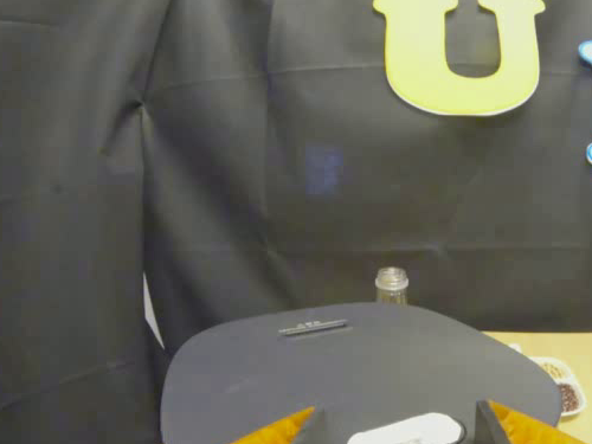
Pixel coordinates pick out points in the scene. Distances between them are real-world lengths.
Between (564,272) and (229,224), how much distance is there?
27.67 inches

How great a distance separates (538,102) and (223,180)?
0.66m

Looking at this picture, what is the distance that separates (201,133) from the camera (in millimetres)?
788

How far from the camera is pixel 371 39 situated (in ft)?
2.17

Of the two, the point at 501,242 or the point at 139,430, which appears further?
the point at 139,430

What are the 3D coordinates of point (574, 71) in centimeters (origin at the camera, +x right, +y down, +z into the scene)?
(52.5, -35.8, 54.4)

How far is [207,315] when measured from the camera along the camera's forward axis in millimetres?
863

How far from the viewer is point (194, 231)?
827 millimetres

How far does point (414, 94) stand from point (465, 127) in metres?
0.12

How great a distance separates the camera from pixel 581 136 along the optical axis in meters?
0.56

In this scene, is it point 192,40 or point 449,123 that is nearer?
point 449,123

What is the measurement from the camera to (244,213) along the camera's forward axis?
789 mm

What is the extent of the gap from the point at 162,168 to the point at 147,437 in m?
0.72

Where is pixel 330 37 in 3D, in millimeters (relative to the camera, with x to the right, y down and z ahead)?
(47, -426, 688)

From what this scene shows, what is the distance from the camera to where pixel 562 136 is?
571 millimetres

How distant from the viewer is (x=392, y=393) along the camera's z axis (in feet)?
0.58

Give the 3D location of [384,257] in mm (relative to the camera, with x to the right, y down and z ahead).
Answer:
(170, 79, 716)

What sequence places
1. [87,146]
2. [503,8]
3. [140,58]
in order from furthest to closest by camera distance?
[140,58] > [87,146] > [503,8]

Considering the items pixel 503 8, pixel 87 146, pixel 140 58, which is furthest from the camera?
pixel 140 58

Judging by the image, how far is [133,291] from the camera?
0.80 m

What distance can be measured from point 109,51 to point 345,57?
1.760 feet

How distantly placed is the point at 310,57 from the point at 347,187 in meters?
0.32
